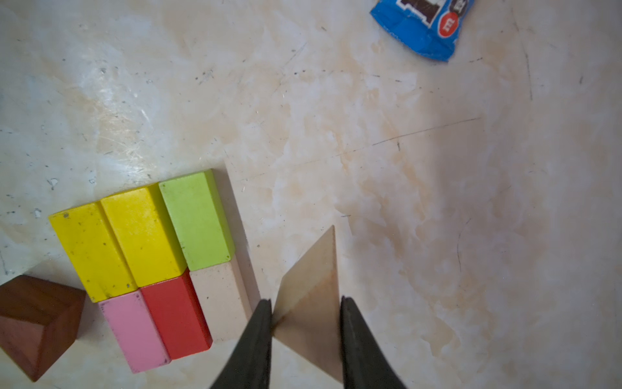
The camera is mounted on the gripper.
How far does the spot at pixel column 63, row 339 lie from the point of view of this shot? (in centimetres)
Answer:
approx. 15 cm
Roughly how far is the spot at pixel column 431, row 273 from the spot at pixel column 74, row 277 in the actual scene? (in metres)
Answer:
approx. 0.28 m
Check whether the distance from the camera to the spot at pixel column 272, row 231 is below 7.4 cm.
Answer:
no
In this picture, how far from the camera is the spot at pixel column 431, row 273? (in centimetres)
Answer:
approx. 19 cm
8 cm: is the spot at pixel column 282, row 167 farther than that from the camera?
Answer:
yes
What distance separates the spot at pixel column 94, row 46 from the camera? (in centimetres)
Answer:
approx. 13 cm
